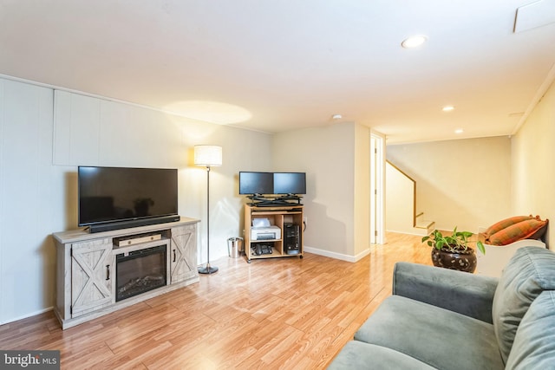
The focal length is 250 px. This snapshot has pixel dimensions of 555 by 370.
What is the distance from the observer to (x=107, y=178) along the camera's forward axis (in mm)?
2514

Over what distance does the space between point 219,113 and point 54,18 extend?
1995 millimetres

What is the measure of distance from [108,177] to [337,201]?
3.09 metres

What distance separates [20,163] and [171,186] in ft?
4.32

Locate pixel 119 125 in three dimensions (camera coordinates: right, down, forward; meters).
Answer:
(-1.82, -0.69, 2.83)

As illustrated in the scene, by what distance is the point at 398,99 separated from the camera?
2676mm

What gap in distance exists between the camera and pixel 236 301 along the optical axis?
102 inches

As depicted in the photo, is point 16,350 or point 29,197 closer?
point 16,350

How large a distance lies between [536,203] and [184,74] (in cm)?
401

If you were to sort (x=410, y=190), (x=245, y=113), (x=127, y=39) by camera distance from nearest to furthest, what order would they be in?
(x=127, y=39), (x=245, y=113), (x=410, y=190)

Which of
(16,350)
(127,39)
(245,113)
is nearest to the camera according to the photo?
(127,39)

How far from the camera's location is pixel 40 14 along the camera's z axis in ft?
4.41

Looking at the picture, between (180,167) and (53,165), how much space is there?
1.32m

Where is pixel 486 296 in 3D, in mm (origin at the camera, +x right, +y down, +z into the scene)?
(1254, 670, 1478)

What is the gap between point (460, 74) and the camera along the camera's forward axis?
2.05 metres

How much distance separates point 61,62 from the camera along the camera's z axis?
6.23ft

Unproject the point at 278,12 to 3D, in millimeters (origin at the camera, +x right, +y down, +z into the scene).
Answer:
(7, -917, 1311)

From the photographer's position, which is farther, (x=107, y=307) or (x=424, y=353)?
(x=107, y=307)

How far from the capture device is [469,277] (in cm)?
161

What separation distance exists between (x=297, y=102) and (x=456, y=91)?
158cm

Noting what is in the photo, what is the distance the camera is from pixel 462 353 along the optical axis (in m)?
1.15

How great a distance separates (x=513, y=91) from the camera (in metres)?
2.43

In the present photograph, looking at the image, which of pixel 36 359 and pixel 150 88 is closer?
pixel 36 359
